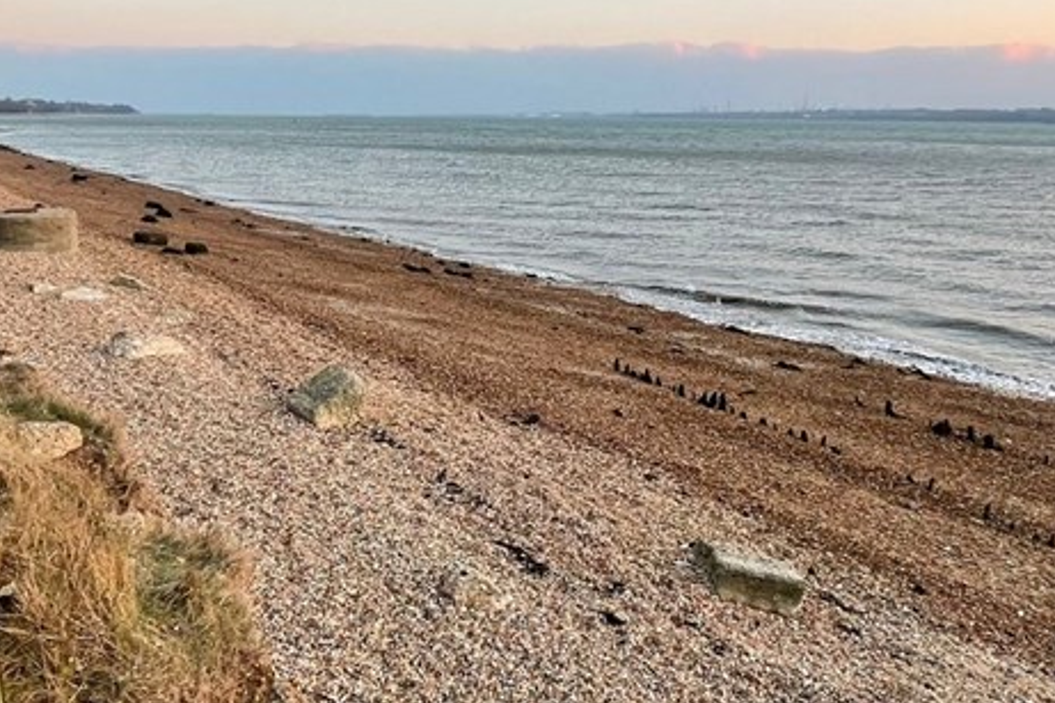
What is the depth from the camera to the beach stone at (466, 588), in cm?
580.5
